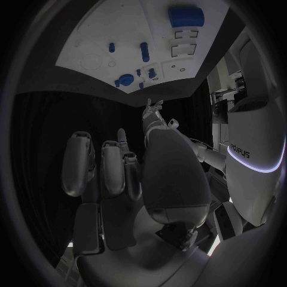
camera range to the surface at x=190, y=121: 1231 millimeters
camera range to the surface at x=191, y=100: 1187 millimeters
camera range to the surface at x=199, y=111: 1169 millimeters
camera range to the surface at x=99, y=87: 302 millimeters
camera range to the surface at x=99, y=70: 197 millimeters
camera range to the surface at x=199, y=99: 1144 millimeters
